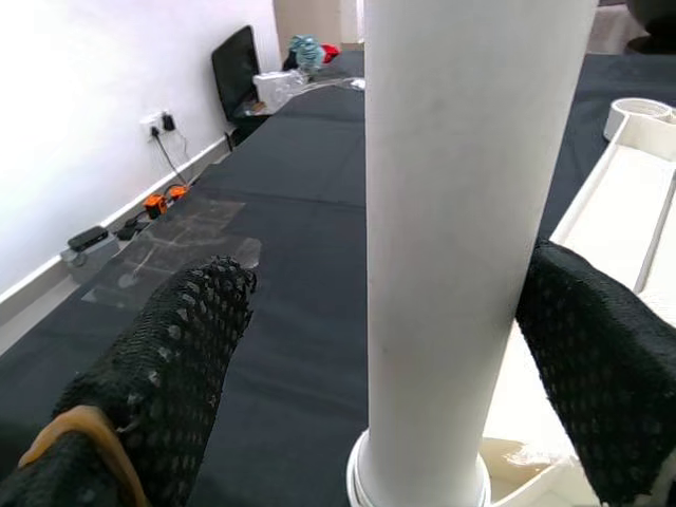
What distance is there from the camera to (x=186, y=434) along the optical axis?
65mm

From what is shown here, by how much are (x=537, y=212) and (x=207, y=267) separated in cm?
6.5

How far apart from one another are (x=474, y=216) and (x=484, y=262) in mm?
10

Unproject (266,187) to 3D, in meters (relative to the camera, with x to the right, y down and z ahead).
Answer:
(-0.073, -0.058, 0.419)

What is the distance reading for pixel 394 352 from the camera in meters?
0.09

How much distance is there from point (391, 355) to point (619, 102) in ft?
1.61

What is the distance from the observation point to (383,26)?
62 millimetres

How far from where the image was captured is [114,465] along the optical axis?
55 millimetres

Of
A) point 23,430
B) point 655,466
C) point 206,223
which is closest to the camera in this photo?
point 655,466

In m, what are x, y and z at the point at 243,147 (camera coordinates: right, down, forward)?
(-0.113, -0.115, 0.496)

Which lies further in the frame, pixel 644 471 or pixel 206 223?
pixel 206 223

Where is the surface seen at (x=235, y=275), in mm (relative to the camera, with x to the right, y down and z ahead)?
(-23, 6, 95)

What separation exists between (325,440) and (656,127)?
414 mm

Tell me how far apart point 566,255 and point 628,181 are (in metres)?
0.34

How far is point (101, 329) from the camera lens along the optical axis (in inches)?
11.24

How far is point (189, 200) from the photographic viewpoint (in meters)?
0.41

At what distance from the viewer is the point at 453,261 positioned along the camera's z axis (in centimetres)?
7.4

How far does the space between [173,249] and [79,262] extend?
111.7cm

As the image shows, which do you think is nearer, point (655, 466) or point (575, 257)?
point (655, 466)

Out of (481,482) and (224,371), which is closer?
(224,371)

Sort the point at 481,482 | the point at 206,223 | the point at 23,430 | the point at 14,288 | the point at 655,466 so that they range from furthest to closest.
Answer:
the point at 14,288 → the point at 206,223 → the point at 23,430 → the point at 481,482 → the point at 655,466

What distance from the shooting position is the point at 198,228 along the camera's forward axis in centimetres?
37.3

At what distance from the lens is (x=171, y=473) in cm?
6.1
